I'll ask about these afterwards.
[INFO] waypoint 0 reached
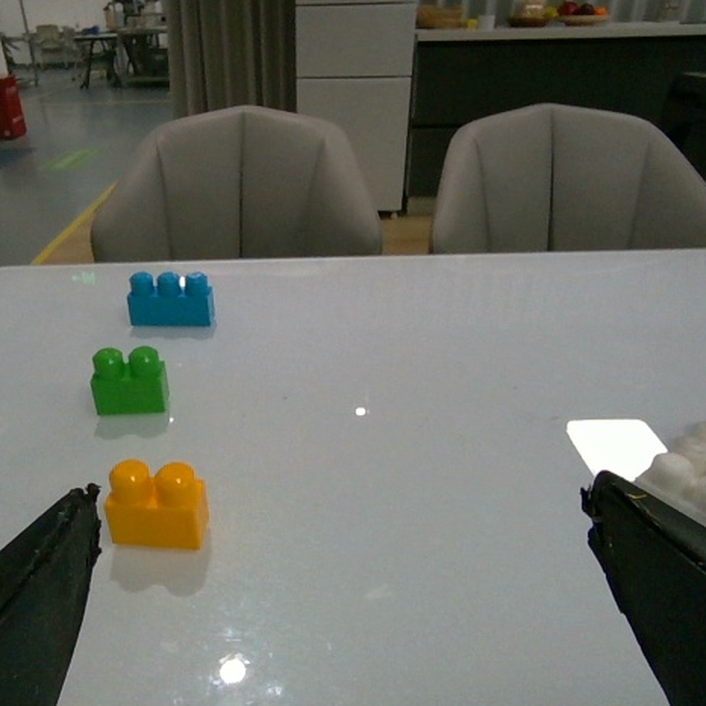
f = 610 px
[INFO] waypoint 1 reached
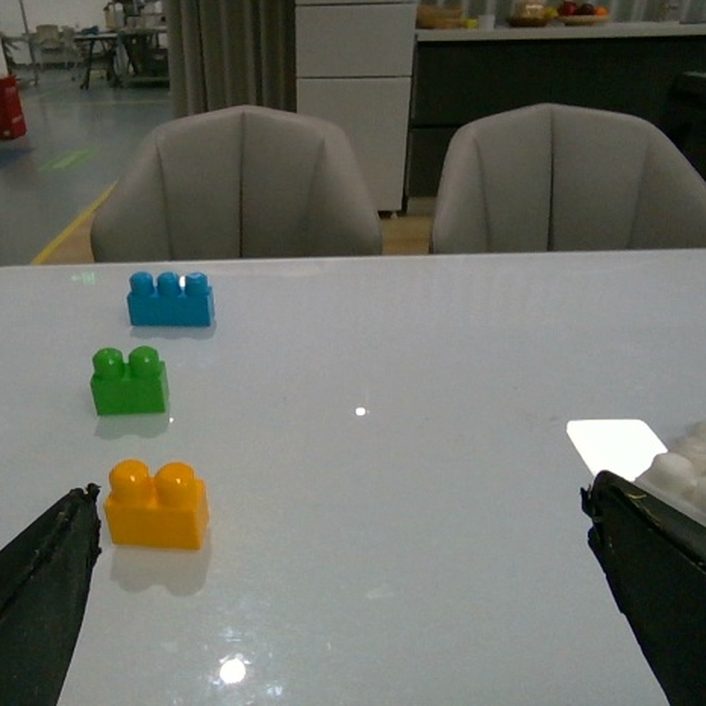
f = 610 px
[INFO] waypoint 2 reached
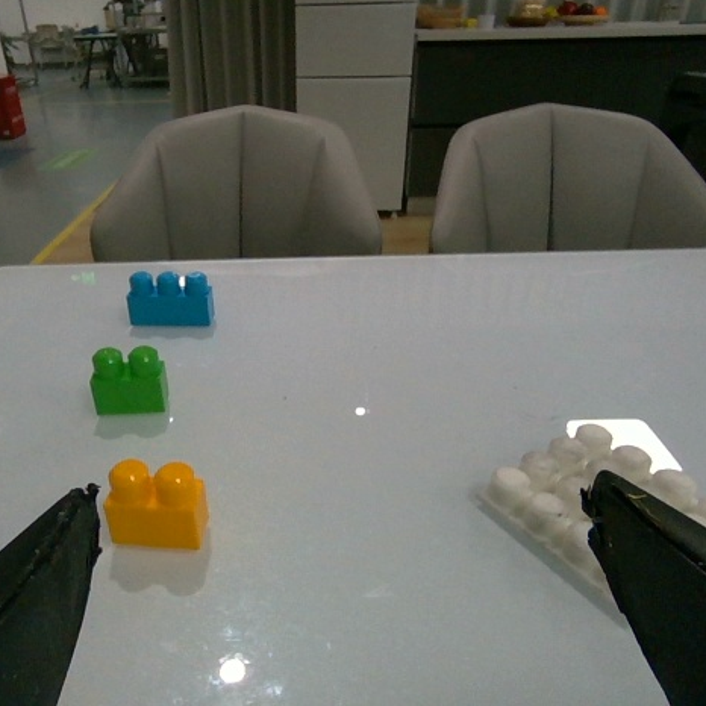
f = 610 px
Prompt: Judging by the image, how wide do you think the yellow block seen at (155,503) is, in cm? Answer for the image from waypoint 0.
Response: about 6.9 cm

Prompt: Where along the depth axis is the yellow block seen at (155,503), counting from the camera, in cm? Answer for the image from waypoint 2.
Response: about 39.8 cm

